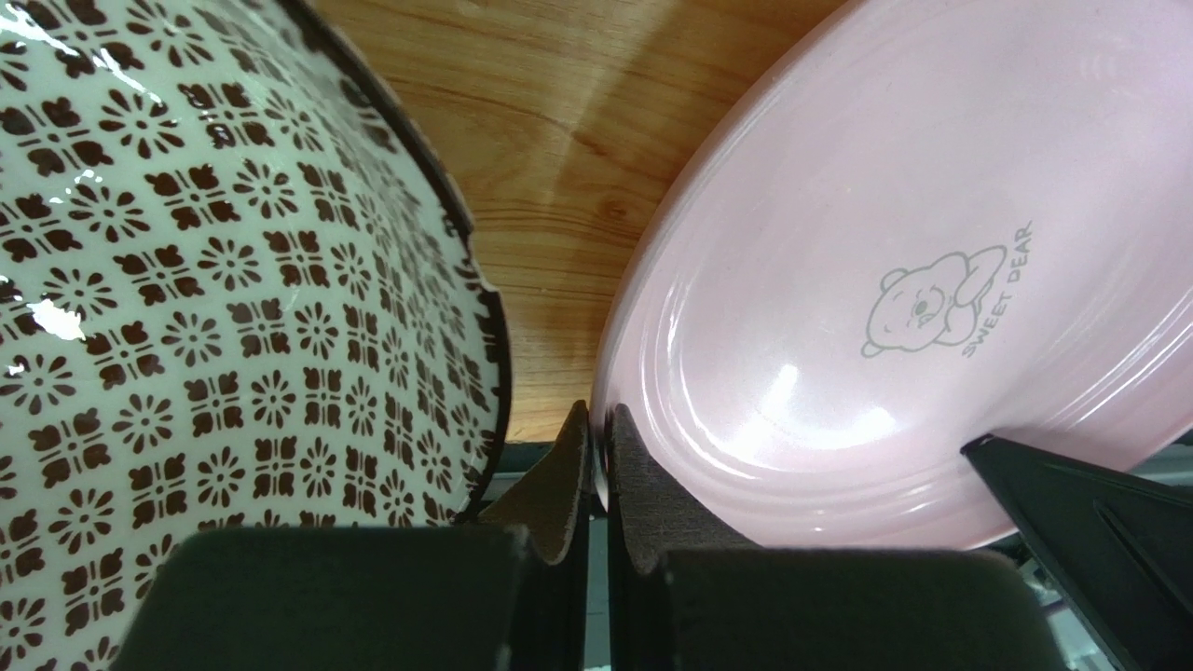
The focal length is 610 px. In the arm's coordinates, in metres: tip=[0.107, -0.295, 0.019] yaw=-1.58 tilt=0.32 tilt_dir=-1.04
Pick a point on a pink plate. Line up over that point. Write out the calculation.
Pink plate: at (905, 290)
Where the gripper would land: (586, 376)
Offset right in the picture ≈ 0.088 m
Offset up in the picture ≈ 0.017 m
Picture right, in the arm's axes = (cos(yaw), sin(yaw)) = (cos(-1.58), sin(-1.58)) = (-0.009, -1.000)
Picture up, in the arm's axes = (-sin(yaw), cos(yaw)) = (1.000, -0.009)
Move = offset right × picture right + offset up × picture up = 0.088 × (-0.009, -1.000) + 0.017 × (1.000, -0.009) = (0.016, -0.088) m
Goal = tip + move = (0.107, -0.295) + (0.016, -0.088) = (0.123, -0.383) m
Distance to move = √(0.016² + (-0.088)²) = 0.089 m
Lined up before moving (within 0.02 m)? 0.089 ≥ 0.02, so no
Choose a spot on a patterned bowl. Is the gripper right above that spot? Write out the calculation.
Patterned bowl: at (254, 346)
Where the gripper would land: (586, 376)
Offset right in the picture ≈ -0.070 m
Offset up in the picture ≈ 0.030 m
Picture right, in the arm's axes = (cos(yaw), sin(yaw)) = (cos(-1.58), sin(-1.58)) = (-0.009, -1.000)
Picture up, in the arm's axes = (-sin(yaw), cos(yaw)) = (1.000, -0.009)
Move = offset right × picture right + offset up × picture up = -0.070 × (-0.009, -1.000) + 0.030 × (1.000, -0.009) = (0.031, 0.070) m
Goal = tip + move = (0.107, -0.295) + (0.031, 0.070) = (0.138, -0.225) m
Distance to move = √(0.031² + 0.070²) = 0.077 m
Lined up (within 0.02 m)? 0.077 ≥ 0.02, so no
